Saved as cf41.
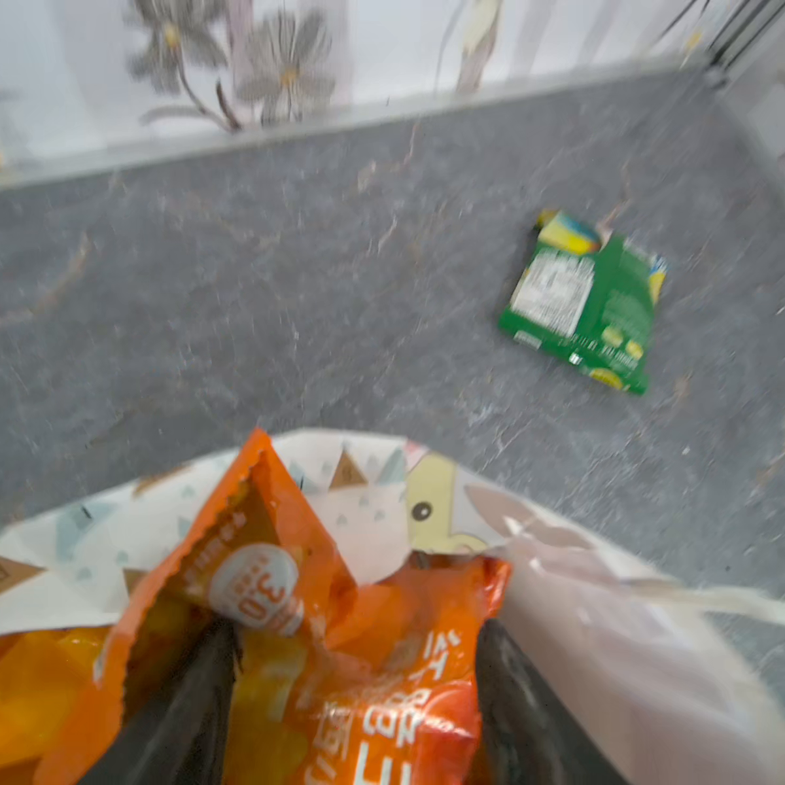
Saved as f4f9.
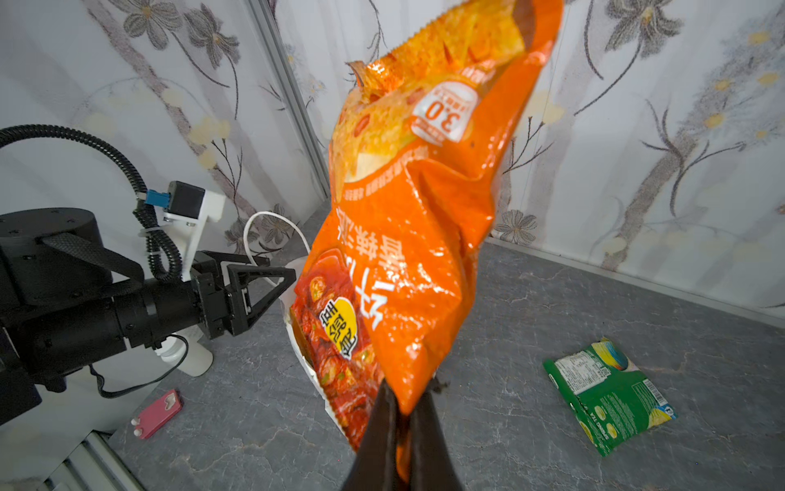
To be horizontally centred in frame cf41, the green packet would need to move left.
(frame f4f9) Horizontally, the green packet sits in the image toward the right.
